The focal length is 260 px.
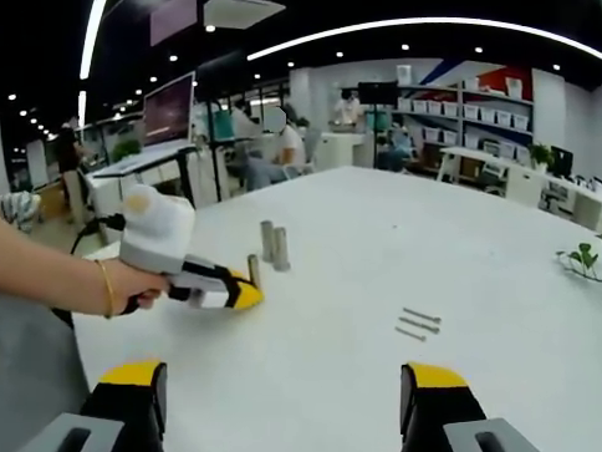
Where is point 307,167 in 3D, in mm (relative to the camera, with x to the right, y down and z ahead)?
(74, -580, 2574)

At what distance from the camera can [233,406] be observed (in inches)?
7.37

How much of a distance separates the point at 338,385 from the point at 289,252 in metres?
0.27

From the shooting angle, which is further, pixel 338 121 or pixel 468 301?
pixel 338 121

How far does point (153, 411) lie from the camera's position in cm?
8.3

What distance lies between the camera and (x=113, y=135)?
4202 millimetres

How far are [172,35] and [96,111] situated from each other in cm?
541.3

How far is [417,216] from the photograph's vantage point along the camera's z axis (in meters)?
0.61

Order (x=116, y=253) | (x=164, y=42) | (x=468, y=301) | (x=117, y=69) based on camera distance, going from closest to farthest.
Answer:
(x=468, y=301), (x=116, y=253), (x=164, y=42), (x=117, y=69)

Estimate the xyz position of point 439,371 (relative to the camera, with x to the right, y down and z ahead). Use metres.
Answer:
(0.084, 0.082, 0.122)

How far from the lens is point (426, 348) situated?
243mm

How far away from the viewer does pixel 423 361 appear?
22.7 centimetres

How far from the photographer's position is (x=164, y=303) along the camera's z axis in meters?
0.33

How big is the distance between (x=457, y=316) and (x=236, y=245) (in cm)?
39.0

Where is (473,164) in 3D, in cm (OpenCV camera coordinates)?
(312.5, -115.9, 395.1)

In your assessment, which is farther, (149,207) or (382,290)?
(382,290)

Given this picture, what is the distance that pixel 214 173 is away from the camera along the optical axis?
2.05 metres

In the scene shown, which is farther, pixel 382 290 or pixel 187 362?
pixel 382 290

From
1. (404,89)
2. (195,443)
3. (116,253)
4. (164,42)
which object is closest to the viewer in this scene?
(195,443)

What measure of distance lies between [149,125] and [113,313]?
88.9 centimetres

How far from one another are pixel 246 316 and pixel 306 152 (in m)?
2.71

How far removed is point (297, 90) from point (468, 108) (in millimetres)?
3850

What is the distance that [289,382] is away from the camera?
0.21 m
